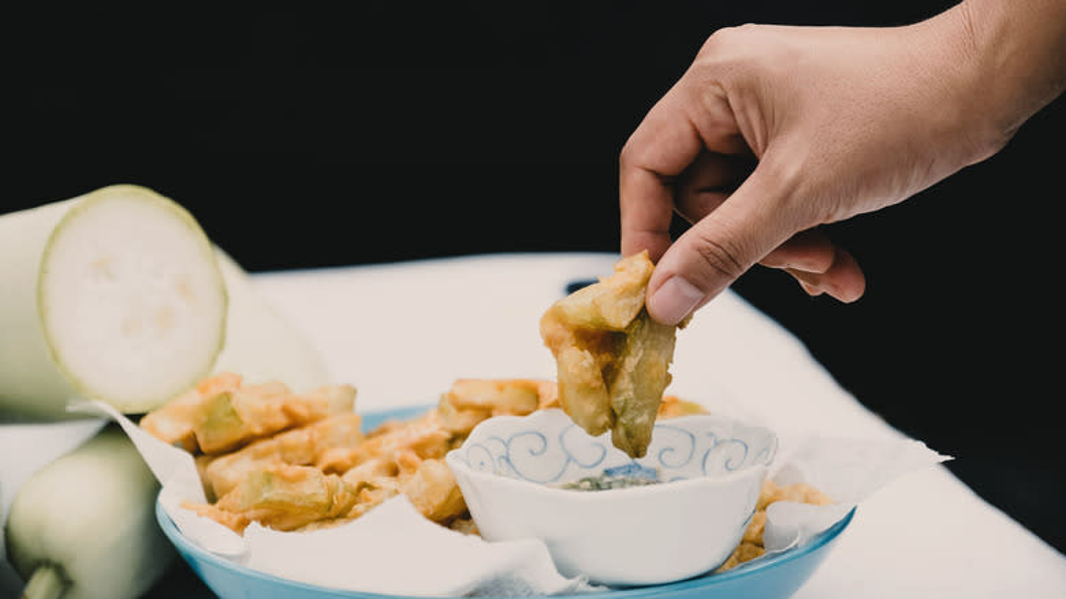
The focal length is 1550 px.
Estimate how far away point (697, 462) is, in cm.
52.1
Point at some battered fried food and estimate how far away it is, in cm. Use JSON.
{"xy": [241, 413], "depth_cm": 54.7}
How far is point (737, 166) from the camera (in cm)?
58.1
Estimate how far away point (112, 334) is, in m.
0.587
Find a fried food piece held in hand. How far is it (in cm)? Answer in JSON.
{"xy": [611, 356], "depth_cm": 48.9}
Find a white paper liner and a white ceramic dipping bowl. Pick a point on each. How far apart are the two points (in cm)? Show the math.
White paper liner: pixel (500, 565), depth ~ 44.9 cm
White ceramic dipping bowl: pixel (617, 516), depth ~ 45.2 cm
Difference in the image plane ~ 3.7 cm
Depth difference = 45.2 - 44.9 = 0.3 cm
Straight-line distance = sqrt(difference in the image plane**2 + depth difference**2) = sqrt(3.7**2 + 0.3**2) = 3.7 cm
